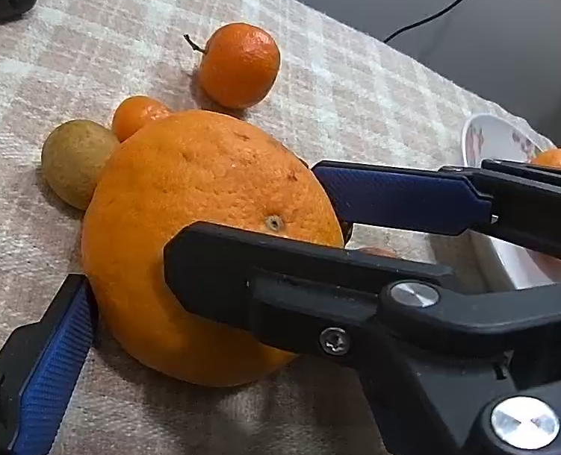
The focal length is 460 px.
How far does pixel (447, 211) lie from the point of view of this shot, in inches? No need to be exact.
5 in
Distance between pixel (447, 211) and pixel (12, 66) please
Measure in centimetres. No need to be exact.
16 cm
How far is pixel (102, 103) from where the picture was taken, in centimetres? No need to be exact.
16 cm
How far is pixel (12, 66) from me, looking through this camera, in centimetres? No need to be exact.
15 cm
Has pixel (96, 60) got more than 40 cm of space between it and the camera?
No
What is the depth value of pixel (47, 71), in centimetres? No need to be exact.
15 cm
